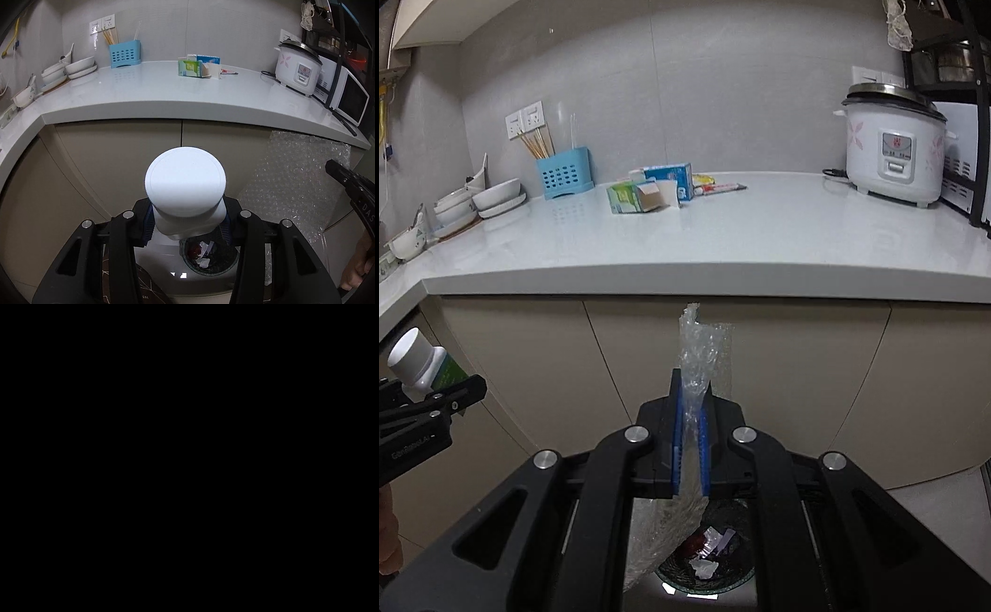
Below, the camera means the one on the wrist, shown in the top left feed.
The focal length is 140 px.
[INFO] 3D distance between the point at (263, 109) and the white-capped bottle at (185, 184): 273mm
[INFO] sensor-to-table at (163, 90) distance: 287mm
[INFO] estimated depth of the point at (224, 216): 81mm
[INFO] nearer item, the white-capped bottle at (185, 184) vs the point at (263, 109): the white-capped bottle at (185, 184)
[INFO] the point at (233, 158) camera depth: 379mm
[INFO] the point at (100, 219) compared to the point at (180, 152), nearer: the point at (180, 152)
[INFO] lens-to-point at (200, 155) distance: 73mm
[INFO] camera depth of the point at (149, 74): 413mm
